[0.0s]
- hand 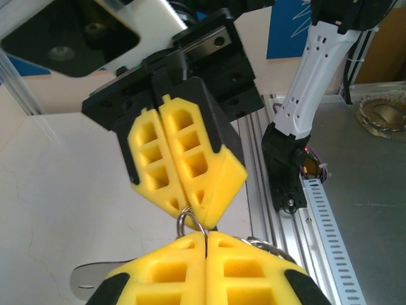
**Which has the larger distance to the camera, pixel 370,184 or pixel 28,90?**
Pixel 28,90.

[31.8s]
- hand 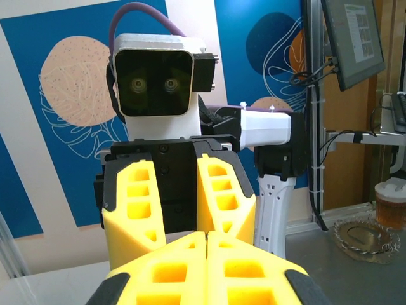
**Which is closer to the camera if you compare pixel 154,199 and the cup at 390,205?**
Pixel 154,199.

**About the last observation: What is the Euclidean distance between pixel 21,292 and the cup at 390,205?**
113.7 cm.

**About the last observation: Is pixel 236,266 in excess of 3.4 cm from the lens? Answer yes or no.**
Yes.

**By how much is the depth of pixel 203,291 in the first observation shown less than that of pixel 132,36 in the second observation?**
7.3 cm.

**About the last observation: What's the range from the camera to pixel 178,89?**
14.3 cm.

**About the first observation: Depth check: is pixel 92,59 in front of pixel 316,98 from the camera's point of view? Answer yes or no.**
Yes.

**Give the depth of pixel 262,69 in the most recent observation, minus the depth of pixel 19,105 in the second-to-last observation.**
-12.5 cm.

